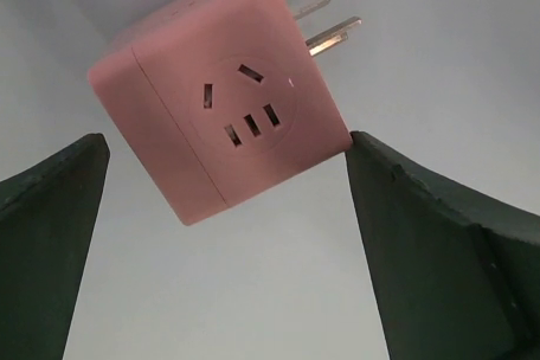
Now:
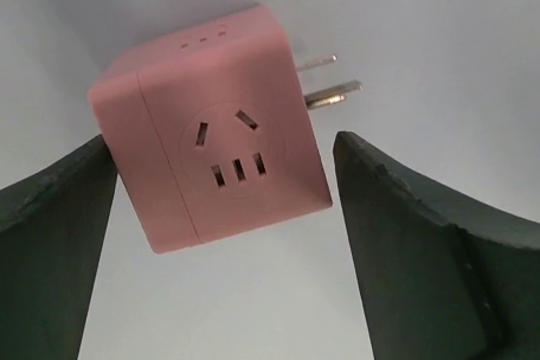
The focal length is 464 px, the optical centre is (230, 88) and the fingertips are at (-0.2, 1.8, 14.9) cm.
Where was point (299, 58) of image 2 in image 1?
[293, 6]
